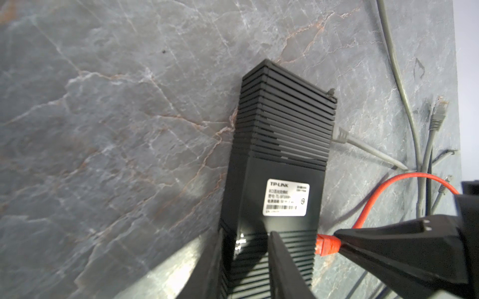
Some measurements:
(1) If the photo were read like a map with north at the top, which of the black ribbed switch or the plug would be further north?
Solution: the black ribbed switch
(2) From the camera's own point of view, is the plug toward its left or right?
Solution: right
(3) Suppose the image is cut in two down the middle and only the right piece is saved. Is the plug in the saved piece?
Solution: yes
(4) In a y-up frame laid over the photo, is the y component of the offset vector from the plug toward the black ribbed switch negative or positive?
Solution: positive
